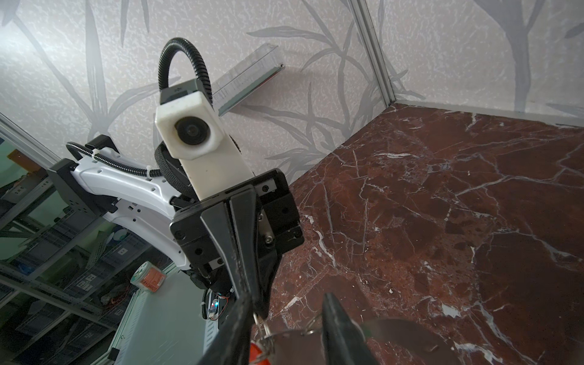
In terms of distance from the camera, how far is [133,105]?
63.1 centimetres

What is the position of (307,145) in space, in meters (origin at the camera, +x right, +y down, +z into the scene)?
(0.089, -0.142, 0.814)

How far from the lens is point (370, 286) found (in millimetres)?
368

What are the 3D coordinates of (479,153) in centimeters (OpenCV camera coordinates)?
(40.3, -6.0, 42.3)

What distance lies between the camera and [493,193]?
35.7cm

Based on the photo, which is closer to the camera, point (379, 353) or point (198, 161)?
point (198, 161)

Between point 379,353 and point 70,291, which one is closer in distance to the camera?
point 379,353

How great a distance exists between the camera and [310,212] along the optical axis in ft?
1.970

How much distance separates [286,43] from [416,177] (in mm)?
539

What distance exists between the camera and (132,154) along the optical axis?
2.239 feet

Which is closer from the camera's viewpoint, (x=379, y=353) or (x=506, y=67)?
(x=379, y=353)

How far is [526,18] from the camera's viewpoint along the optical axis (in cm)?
36.6

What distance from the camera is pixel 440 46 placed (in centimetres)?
52.5

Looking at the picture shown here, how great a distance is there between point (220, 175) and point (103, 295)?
3.121 metres

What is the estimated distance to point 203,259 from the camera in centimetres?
17.9

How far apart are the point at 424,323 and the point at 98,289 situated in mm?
2883

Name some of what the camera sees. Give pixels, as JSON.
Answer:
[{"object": "keyring", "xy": [258, 354]}]

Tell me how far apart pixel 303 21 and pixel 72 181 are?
697mm
